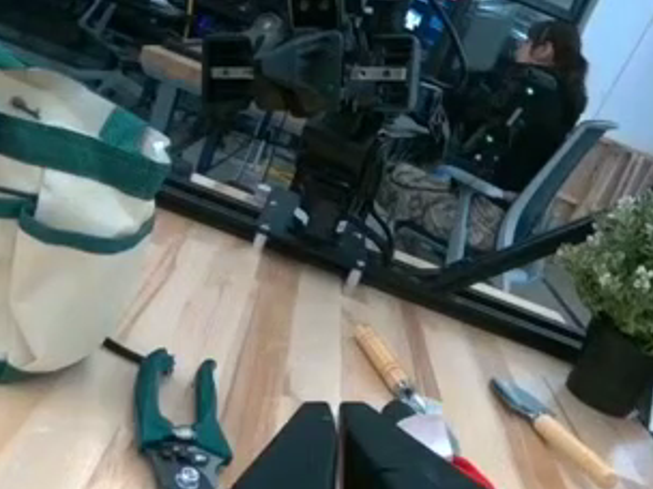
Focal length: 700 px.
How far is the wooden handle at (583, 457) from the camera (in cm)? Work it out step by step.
Real span ≈ 7.8 cm
Edge pixels: (537, 419), (615, 483)
Span in pixels = √((615 - 537)² + (483 - 419)²) = 101 px
Depth = focal length × real span / span in pixels = 700 × 7.8 / 101 = 54.1 cm
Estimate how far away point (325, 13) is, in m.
0.59
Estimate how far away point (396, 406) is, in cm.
51.8
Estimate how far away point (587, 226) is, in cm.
71.7
